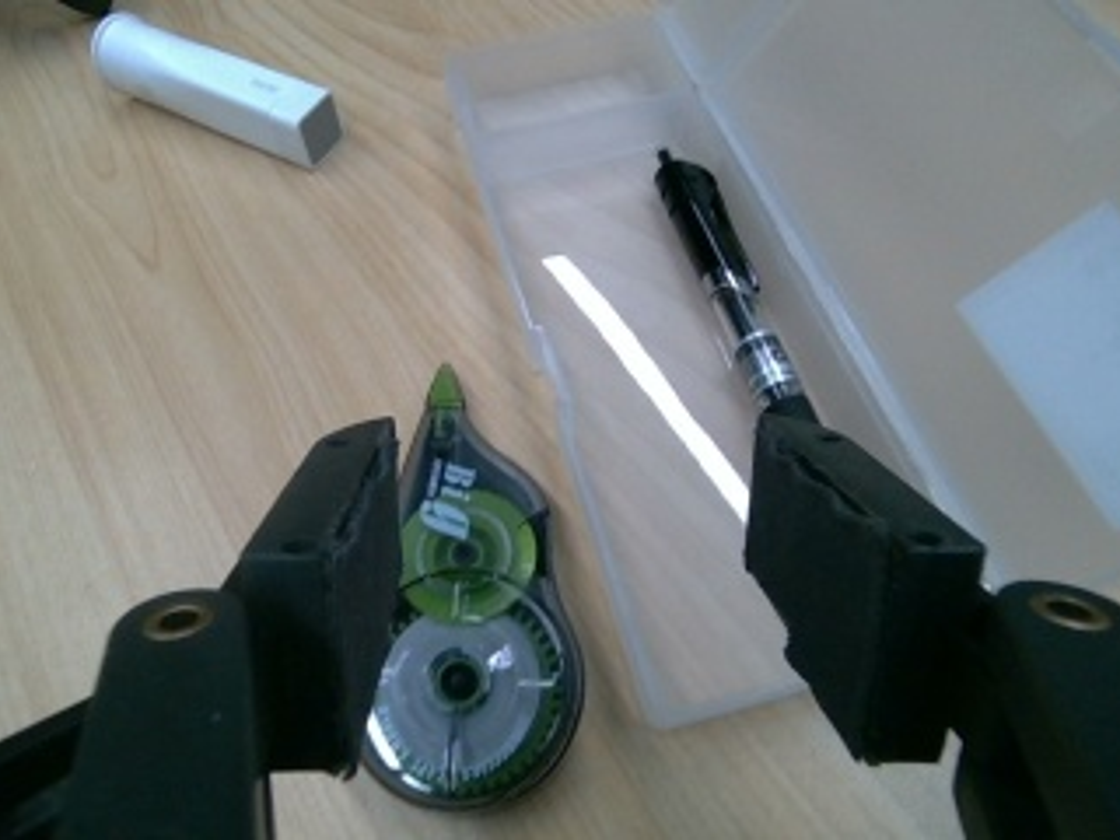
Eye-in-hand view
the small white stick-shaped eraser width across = 2.4 cm
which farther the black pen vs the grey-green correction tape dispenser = the black pen
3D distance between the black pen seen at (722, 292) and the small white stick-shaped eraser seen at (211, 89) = 17.4 cm
